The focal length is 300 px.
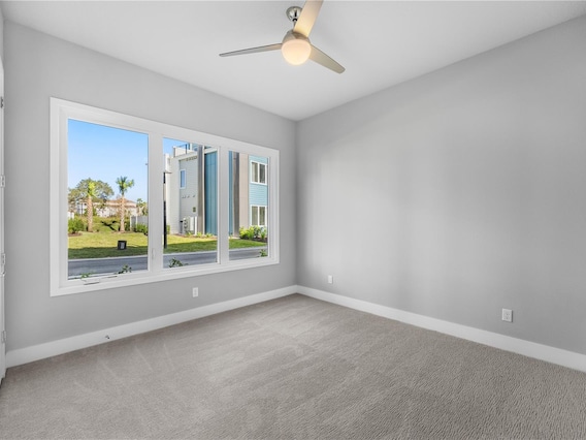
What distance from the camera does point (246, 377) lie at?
236 centimetres

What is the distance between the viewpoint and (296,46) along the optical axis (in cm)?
219

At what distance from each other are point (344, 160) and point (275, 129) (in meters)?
1.23

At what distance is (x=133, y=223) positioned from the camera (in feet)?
11.0

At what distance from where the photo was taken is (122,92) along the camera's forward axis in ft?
10.4

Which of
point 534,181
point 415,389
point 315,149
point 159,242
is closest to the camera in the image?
point 415,389

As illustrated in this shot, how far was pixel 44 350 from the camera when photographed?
2.68m

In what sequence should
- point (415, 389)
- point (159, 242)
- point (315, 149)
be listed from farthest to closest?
point (315, 149) > point (159, 242) > point (415, 389)

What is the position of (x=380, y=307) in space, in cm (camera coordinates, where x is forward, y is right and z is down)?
(382, 112, 112)

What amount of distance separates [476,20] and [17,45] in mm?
3888

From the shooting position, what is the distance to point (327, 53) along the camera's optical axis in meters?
2.99

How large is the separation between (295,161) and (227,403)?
3736mm

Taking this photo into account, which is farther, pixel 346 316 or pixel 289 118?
pixel 289 118

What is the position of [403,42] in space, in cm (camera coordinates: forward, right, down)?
(279, 104, -166)

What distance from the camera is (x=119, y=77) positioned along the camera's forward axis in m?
3.13

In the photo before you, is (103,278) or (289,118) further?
(289,118)

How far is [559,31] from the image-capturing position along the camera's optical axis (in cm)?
251

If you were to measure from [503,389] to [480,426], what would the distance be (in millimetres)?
545

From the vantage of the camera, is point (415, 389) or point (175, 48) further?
point (175, 48)

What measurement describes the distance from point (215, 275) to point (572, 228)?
3724 mm

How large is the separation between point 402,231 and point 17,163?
3.86 meters

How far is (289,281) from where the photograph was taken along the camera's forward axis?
16.0 feet

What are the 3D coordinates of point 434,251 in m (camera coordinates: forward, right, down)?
(3.30, 1.58, 0.35)
